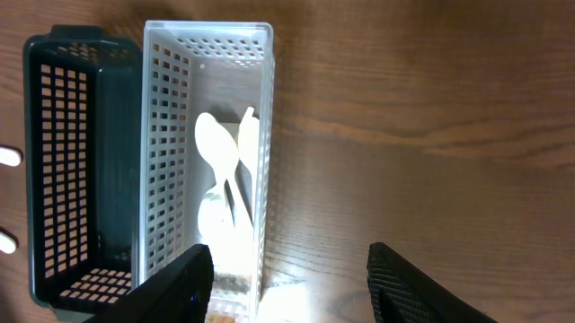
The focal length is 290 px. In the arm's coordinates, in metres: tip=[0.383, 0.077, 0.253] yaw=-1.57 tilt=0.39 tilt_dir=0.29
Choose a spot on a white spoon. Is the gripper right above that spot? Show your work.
White spoon: at (248, 134)
Going straight down, the gripper lands at: (310, 176)
Offset right in the image ≈ -0.076 m
Offset up in the image ≈ 0.051 m
Image right, in the arm's axes = (cos(yaw), sin(yaw)) = (cos(-1.57), sin(-1.57)) = (0.001, -1.000)
Image up, in the arm's axes = (-sin(yaw), cos(yaw)) = (1.000, 0.001)
Move = offset right · image right + offset up · image up = -0.076 · (0.001, -1.000) + 0.051 · (1.000, 0.001) = (0.051, 0.076) m
New position = tip + move = (0.383, 0.077) + (0.051, 0.076) = (0.434, 0.153) m
Distance to move = √(0.051² + 0.076²) = 0.092 m
Lined up (within 0.02 m)? 0.092 ≥ 0.02, so no
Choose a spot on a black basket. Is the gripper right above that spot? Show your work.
Black basket: at (83, 64)
Going straight down, the gripper lands at: (310, 176)
Offset right in the image ≈ -0.270 m
Offset up in the image ≈ 0.133 m
Image right, in the arm's axes = (cos(yaw), sin(yaw)) = (cos(-1.57), sin(-1.57)) = (0.001, -1.000)
Image up, in the arm's axes = (-sin(yaw), cos(yaw)) = (1.000, 0.001)
Move = offset right · image right + offset up · image up = -0.270 · (0.001, -1.000) + 0.133 · (1.000, 0.001) = (0.133, 0.270) m
New position = tip + move = (0.383, 0.077) + (0.133, 0.270) = (0.516, 0.347) m
Distance to move = √(0.133² + 0.270²) = 0.301 m
Lined up (within 0.02 m)? 0.301 ≥ 0.02, so no
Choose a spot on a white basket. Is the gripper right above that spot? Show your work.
White basket: at (208, 58)
Going straight down, the gripper lands at: (310, 176)
Offset right in the image ≈ -0.126 m
Offset up in the image ≈ 0.143 m
Image right, in the arm's axes = (cos(yaw), sin(yaw)) = (cos(-1.57), sin(-1.57)) = (0.001, -1.000)
Image up, in the arm's axes = (-sin(yaw), cos(yaw)) = (1.000, 0.001)
Move = offset right · image right + offset up · image up = -0.126 · (0.001, -1.000) + 0.143 · (1.000, 0.001) = (0.143, 0.126) m
New position = tip + move = (0.383, 0.077) + (0.143, 0.126) = (0.526, 0.203) m
Distance to move = √(0.143² + 0.126²) = 0.191 m
Lined up (within 0.02 m)? 0.191 ≥ 0.02, so no
